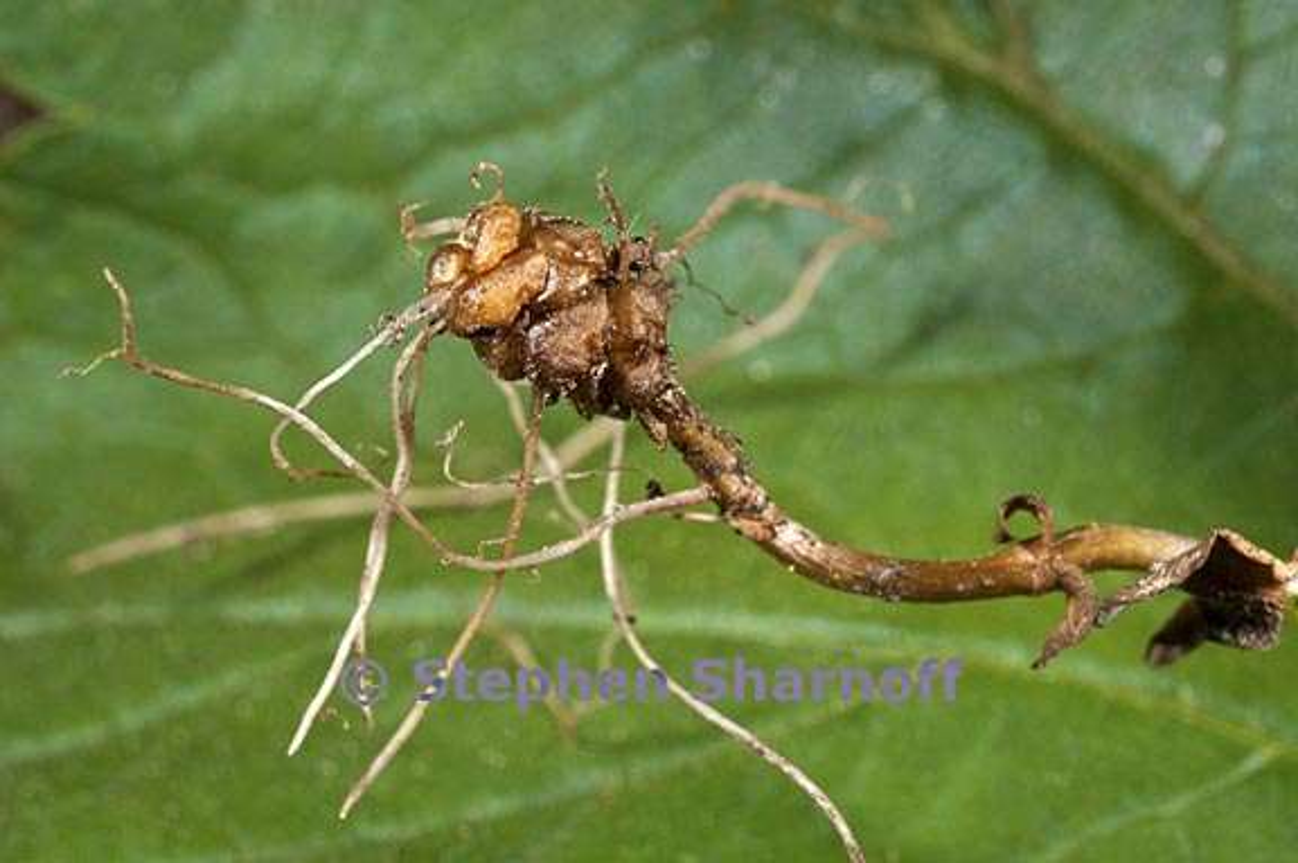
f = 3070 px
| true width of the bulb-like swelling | 0.01 m |
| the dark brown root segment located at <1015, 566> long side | 0.04 m |
